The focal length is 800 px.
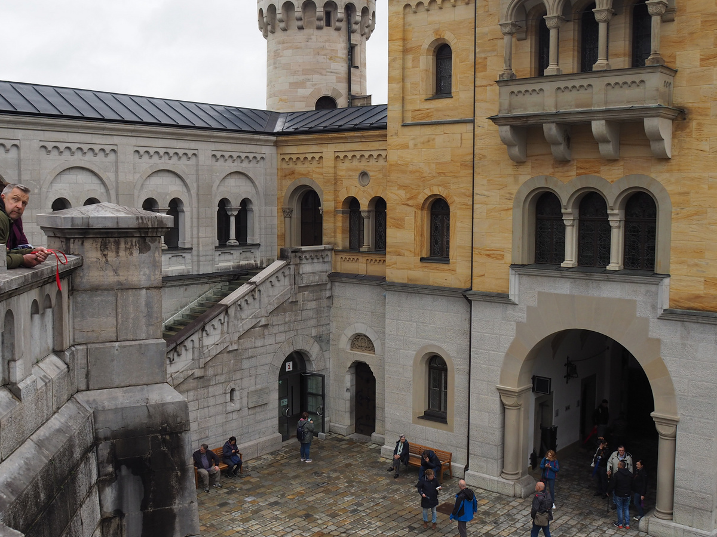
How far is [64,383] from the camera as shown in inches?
239

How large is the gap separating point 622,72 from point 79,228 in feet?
46.8

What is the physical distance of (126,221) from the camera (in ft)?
21.3

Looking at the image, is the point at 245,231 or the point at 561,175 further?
the point at 245,231

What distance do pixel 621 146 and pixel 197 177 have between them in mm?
13840

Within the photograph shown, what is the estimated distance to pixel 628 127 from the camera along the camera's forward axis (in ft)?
59.9

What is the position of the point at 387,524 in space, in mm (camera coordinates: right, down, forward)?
(707, 6264, 19408)

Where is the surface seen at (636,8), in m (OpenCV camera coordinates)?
(6.46, -6.07, 18.52)

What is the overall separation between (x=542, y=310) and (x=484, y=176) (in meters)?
3.85

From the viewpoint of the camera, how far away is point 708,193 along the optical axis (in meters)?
17.4

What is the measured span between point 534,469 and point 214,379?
9.50 m

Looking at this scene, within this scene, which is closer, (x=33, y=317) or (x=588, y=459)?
(x=33, y=317)

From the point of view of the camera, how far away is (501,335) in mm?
21199

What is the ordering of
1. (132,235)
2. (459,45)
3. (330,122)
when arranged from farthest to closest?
(330,122) → (459,45) → (132,235)

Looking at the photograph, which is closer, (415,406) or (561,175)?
(561,175)

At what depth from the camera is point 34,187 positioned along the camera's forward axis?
72.4ft

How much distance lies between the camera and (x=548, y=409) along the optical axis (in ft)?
76.4

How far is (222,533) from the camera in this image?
18.8 m

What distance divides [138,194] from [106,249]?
1882cm

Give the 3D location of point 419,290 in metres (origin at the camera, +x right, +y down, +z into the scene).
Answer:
(1.75, 0.63, 22.90)

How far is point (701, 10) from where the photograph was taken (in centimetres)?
1732

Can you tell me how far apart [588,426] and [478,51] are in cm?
1276

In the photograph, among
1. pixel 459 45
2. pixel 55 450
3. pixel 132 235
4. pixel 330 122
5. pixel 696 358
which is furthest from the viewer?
pixel 330 122
